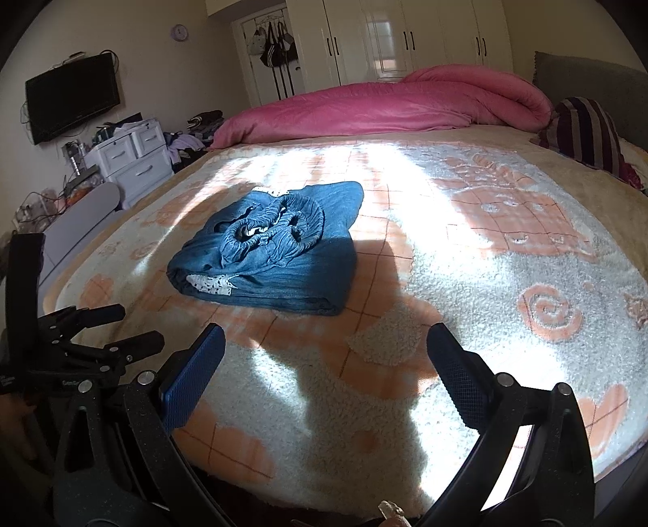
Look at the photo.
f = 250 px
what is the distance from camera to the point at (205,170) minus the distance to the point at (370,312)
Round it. 21 inches
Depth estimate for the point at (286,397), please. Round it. 6 inches
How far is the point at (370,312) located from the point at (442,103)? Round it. 36 inches
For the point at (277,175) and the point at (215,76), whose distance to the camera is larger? the point at (215,76)
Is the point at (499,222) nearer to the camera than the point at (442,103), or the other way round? the point at (499,222)
